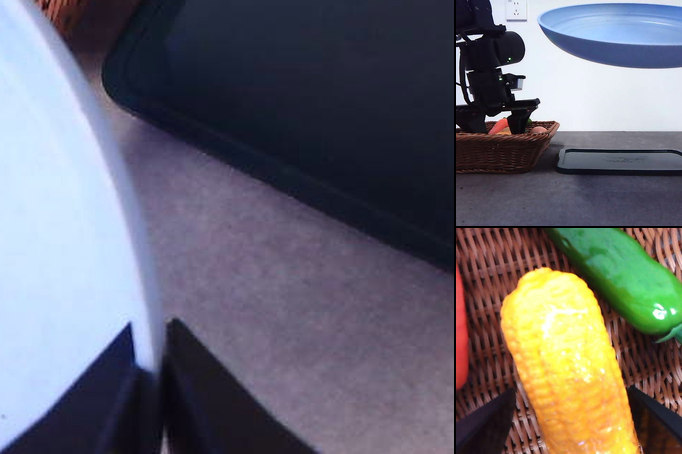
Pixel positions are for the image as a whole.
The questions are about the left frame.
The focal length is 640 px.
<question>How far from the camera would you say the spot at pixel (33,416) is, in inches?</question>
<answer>approx. 5.5 in</answer>
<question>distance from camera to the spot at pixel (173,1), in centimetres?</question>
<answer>approx. 37.1 cm</answer>
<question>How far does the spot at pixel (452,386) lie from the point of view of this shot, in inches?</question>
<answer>approx. 11.7 in</answer>
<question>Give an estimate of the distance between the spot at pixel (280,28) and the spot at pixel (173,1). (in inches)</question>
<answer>approx. 2.7 in</answer>
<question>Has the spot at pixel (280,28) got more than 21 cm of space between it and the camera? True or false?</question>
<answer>true</answer>
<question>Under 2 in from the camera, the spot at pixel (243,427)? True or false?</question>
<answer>false</answer>
